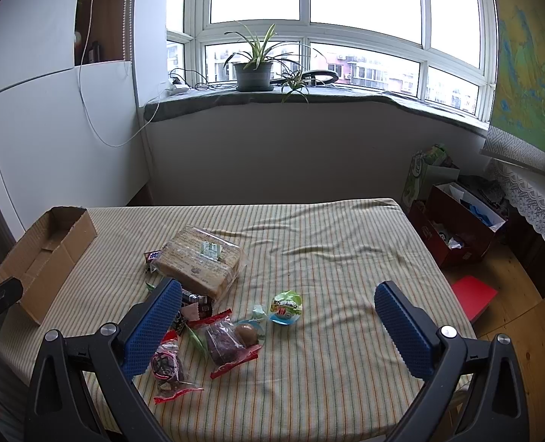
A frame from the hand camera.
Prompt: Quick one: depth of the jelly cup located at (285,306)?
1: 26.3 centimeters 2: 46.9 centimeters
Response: 1

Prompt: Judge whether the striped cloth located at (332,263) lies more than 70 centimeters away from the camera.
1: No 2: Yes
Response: 1

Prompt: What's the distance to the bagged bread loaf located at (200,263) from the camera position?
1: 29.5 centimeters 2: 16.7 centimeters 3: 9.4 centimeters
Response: 1

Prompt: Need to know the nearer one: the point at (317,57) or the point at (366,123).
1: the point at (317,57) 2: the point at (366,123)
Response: 2

